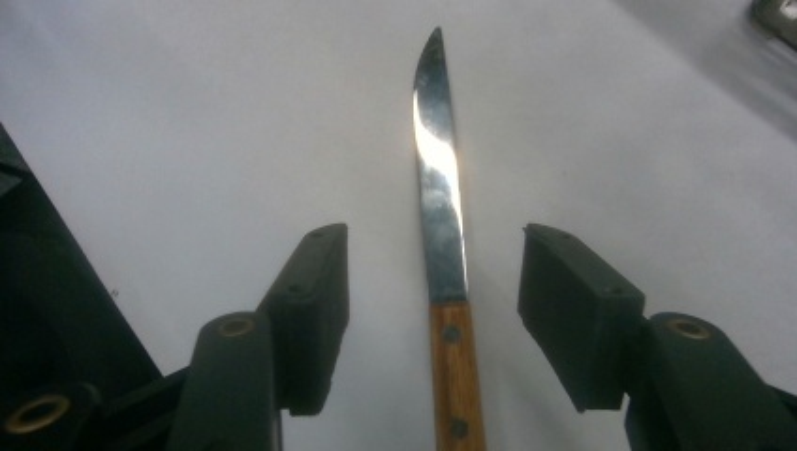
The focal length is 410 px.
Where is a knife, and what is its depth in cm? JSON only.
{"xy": [455, 374], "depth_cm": 12.4}
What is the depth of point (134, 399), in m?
0.060
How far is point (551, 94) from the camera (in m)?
0.151
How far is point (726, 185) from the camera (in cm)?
13.6
